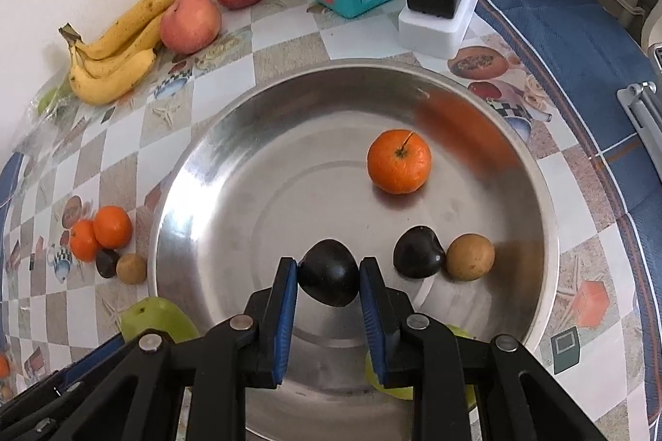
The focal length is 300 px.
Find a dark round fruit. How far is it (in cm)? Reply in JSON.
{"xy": [330, 279], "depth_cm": 11.2}
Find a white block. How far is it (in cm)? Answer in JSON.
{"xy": [441, 35], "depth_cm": 18.9}
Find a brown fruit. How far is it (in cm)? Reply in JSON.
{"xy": [471, 257], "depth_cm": 13.0}
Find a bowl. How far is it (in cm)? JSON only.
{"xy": [229, 196], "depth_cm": 20.0}
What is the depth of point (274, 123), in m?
0.203
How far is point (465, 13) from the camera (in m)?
0.189
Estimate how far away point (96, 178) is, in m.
0.259
